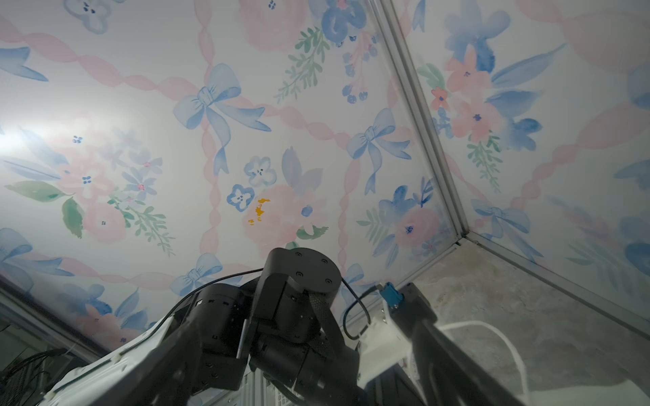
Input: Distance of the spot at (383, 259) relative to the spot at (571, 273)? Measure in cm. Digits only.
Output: 38.6
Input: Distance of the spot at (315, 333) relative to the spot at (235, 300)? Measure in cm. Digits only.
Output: 9.3
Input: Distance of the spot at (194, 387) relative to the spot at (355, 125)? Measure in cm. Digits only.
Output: 56.2
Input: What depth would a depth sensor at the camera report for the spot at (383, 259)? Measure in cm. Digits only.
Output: 70.0
